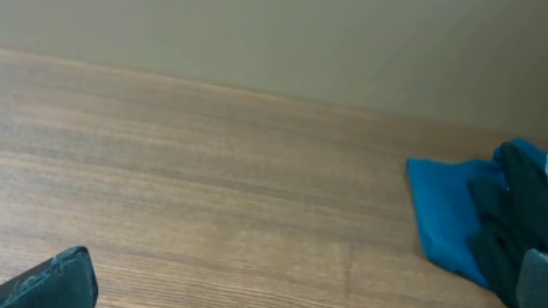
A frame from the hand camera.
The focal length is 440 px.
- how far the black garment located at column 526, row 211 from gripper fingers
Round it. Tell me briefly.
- I estimate 35 cm.
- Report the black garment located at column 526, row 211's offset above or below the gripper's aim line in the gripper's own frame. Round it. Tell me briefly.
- Move the gripper 17 cm down.
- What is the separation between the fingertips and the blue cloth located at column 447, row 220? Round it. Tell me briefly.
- Looks like 36 cm.
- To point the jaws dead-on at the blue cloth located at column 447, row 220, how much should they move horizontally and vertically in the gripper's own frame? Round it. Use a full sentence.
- It's 12 cm right and 20 cm down in the gripper's frame.
